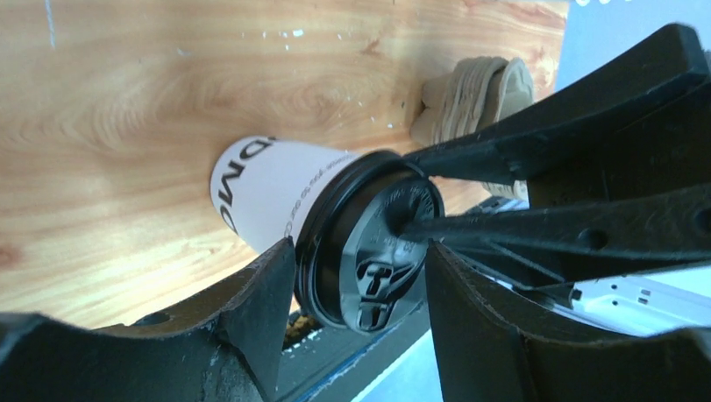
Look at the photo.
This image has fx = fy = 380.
What's the spatial distance between point x=494, y=317 and point x=287, y=83, in cm? Digits only.
=> 21.8
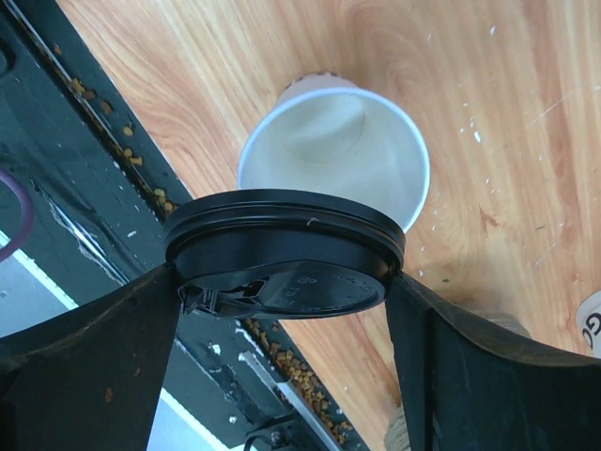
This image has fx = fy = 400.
What's the spatial distance between point x=500, y=83 and point x=254, y=150, in cm? Digits only.
=> 19.0
